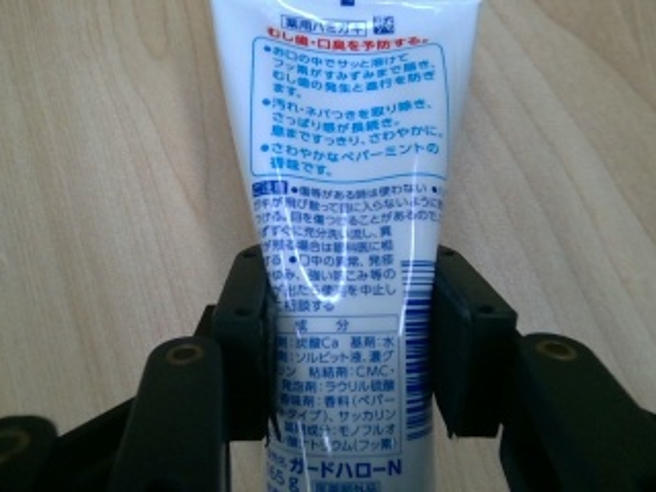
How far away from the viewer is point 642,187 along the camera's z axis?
128 millimetres

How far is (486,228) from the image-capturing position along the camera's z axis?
12.5 cm

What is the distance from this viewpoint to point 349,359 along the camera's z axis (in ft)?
0.260

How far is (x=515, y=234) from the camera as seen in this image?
126mm

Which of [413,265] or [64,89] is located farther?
[64,89]

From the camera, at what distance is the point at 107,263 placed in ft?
0.396

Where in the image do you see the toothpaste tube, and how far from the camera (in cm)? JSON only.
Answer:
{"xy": [345, 154], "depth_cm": 8.2}

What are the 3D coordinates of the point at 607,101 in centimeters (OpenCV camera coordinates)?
(8.0, -4.2, 13.1)

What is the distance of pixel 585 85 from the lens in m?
0.131

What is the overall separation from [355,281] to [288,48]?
45mm

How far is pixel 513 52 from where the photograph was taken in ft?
0.429

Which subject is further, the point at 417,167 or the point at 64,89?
the point at 64,89

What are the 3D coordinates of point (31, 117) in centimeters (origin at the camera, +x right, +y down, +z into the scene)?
(-8.6, -3.7, 12.4)

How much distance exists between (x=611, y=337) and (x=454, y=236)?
5.0 centimetres

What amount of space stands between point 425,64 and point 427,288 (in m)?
0.041

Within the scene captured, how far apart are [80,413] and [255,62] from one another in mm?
101

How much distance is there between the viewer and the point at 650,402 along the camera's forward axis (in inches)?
4.83

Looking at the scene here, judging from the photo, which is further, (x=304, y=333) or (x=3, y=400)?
(x=3, y=400)
